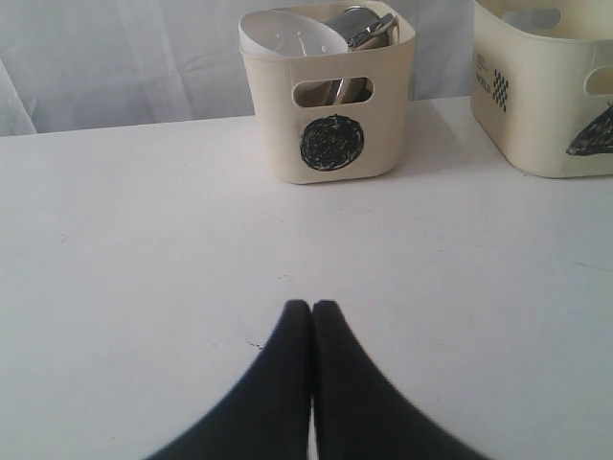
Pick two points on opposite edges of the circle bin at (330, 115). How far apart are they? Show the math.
Actual span: about 15.7 cm
Opposite edges: (253, 99), (408, 83)
Span in the image = sqrt((408 - 253)^2 + (99 - 83)^2) = 156 px
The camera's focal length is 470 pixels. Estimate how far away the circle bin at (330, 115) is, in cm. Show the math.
Depth = focal length * actual span / span in the image = 470 * 15.7 / 156 = 47.3 cm
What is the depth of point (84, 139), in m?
0.691
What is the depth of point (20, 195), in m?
0.565
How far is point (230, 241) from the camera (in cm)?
44.9
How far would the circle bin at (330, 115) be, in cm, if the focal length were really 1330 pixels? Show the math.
Depth = focal length * actual span / span in the image = 1330 * 15.7 / 156 = 133.9 cm
